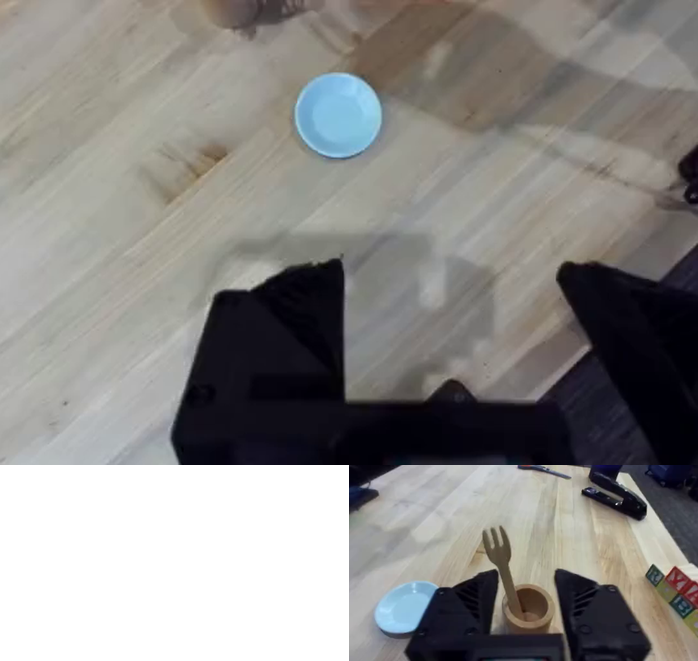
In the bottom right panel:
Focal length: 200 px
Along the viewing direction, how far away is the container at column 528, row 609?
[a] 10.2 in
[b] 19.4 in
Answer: a
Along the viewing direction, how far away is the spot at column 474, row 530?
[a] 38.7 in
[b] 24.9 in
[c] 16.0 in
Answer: c
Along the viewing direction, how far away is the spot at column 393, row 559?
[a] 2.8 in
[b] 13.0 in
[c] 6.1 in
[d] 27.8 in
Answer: b
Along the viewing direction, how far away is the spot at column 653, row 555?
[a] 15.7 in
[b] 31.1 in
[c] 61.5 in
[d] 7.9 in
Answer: a
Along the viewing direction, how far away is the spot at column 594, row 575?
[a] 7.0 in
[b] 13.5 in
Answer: b
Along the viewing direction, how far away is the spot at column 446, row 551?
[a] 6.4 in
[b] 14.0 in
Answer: b
